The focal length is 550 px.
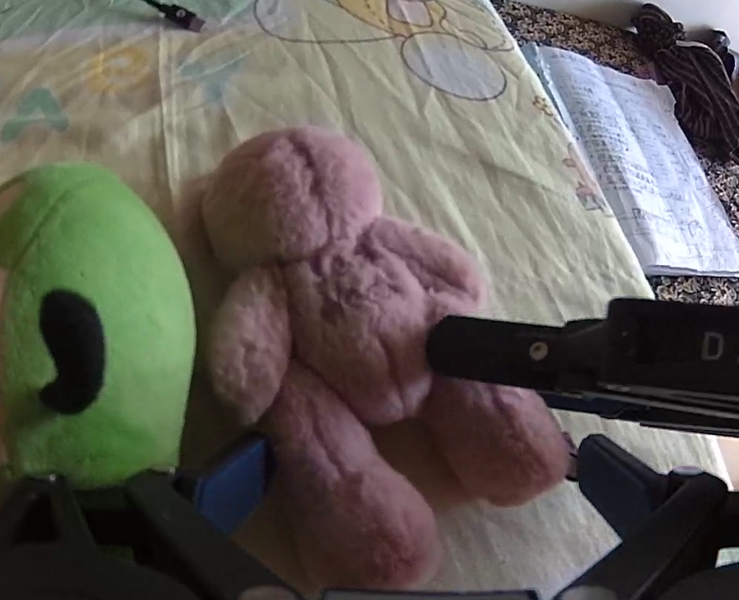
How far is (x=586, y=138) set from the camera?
488 millimetres

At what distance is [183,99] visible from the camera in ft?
0.787

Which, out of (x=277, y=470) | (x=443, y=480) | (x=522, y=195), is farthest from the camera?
(x=522, y=195)

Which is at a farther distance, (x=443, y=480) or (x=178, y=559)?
(x=443, y=480)

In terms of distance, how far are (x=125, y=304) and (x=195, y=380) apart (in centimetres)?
7.6

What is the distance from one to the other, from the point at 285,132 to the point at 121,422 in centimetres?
10.6

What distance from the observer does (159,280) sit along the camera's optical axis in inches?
4.70

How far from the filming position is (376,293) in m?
0.166

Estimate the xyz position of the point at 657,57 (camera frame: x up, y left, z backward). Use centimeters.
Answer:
(34.8, -39.7, -64.4)

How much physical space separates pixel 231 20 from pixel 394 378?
23.4cm

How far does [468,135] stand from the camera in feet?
0.903

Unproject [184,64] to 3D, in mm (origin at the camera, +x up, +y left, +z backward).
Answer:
(119, 97, -252)

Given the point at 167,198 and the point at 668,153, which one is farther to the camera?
the point at 668,153

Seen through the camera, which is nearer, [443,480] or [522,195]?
[443,480]

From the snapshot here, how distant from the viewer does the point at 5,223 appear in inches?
4.21

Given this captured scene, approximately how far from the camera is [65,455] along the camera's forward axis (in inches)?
3.84

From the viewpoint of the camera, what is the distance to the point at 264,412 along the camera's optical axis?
0.501 ft

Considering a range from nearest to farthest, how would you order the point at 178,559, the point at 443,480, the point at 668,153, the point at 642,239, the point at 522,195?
the point at 178,559
the point at 443,480
the point at 522,195
the point at 642,239
the point at 668,153

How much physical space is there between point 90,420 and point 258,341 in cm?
6.0

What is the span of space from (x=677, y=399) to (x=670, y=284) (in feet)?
1.338

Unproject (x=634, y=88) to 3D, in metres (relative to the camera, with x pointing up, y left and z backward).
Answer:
(0.262, -0.317, -0.580)

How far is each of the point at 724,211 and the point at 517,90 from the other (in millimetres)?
371

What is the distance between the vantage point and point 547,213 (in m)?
0.262
